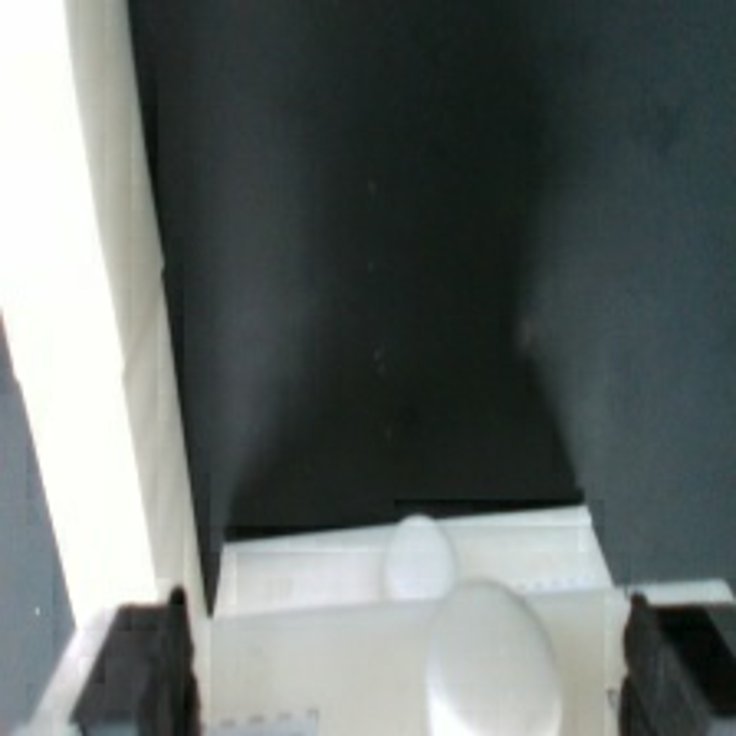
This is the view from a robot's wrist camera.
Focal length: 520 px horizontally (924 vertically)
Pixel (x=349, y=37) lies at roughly 4.7 inches from the camera.
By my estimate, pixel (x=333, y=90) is 4.9 inches from the camera.
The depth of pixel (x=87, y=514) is 4.6 inches.
